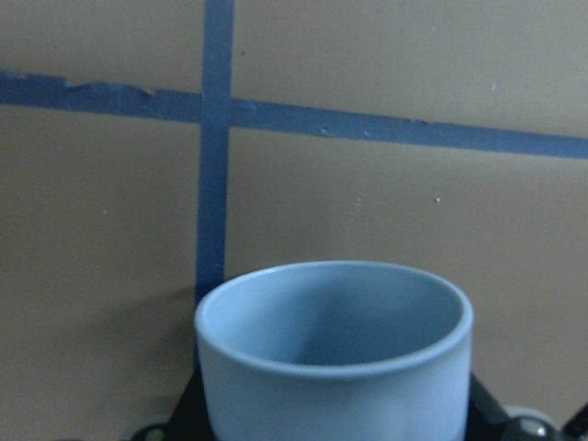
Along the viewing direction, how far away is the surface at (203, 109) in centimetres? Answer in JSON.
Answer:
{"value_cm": 14.2}
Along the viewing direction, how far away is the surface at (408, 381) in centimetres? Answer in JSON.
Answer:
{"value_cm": 11.6}
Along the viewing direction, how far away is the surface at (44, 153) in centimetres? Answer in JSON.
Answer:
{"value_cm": 12.8}
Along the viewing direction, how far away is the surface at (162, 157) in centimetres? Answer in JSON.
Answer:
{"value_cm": 13.9}
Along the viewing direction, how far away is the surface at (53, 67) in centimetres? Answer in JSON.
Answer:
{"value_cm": 12.7}
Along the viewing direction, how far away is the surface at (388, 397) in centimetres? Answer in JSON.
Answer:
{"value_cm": 10.9}
